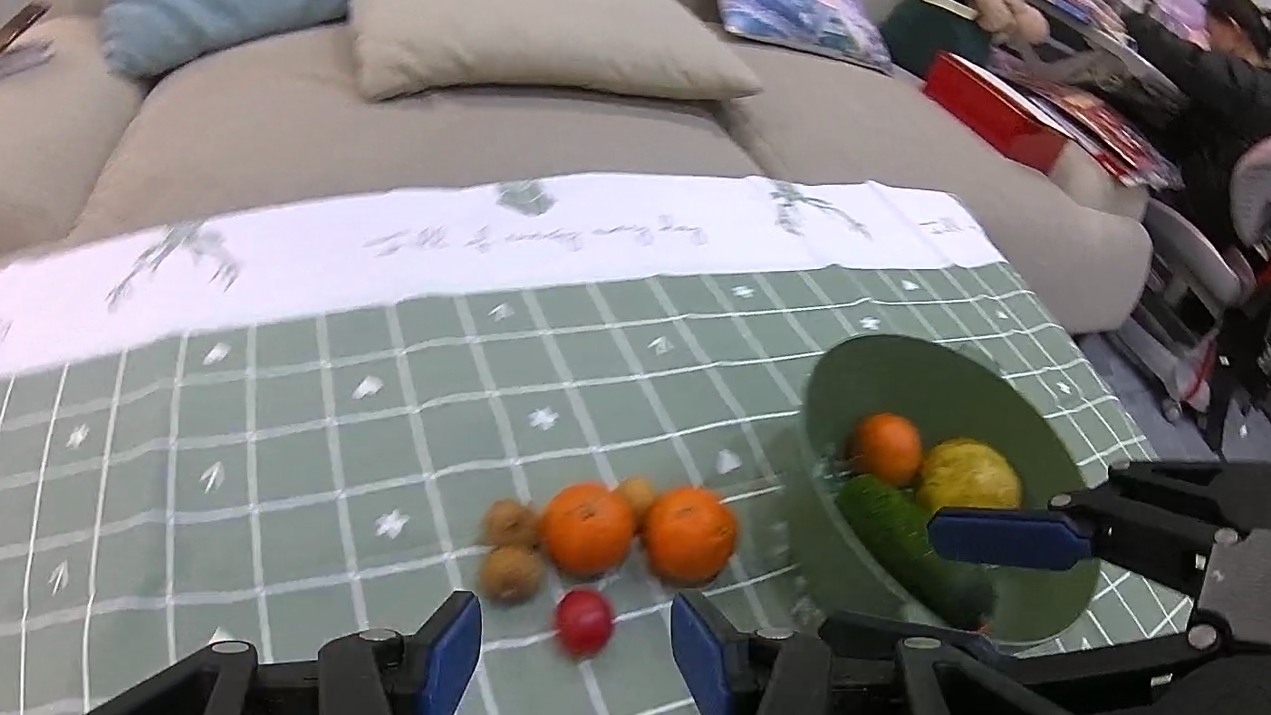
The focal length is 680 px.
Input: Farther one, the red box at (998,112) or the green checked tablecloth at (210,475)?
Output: the red box
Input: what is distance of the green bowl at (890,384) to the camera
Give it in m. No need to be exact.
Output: approximately 0.37 m
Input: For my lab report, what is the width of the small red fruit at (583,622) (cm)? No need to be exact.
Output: approximately 3 cm
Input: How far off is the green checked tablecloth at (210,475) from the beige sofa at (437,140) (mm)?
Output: approximately 398 mm
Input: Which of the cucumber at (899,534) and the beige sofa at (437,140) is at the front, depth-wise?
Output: the cucumber
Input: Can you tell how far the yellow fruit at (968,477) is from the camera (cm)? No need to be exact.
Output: approximately 33 cm
